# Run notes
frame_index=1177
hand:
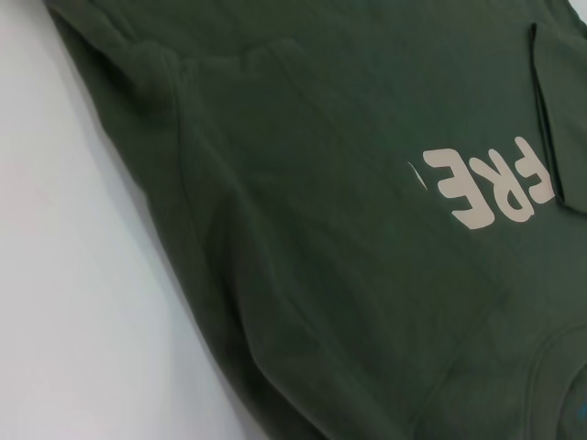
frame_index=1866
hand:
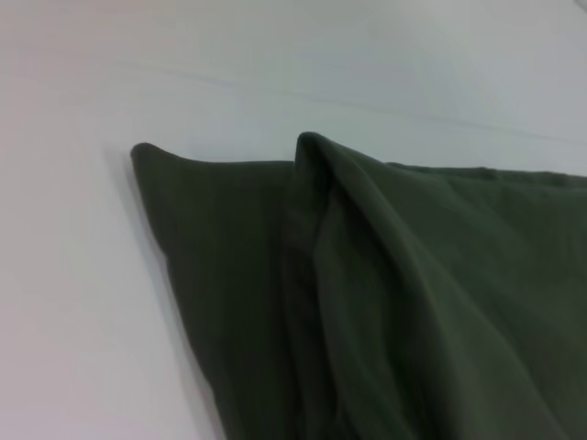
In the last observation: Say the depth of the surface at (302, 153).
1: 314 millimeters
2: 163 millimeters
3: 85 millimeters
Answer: 1
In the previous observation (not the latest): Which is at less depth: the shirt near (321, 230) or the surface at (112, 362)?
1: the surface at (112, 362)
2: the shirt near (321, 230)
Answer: 1
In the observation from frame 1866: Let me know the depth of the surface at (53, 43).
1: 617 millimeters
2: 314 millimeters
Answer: 2
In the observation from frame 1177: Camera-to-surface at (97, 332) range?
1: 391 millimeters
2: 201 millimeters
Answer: 2
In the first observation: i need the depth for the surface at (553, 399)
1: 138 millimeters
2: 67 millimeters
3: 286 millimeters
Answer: 3
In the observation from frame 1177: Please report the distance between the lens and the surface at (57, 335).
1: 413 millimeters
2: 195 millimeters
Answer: 2
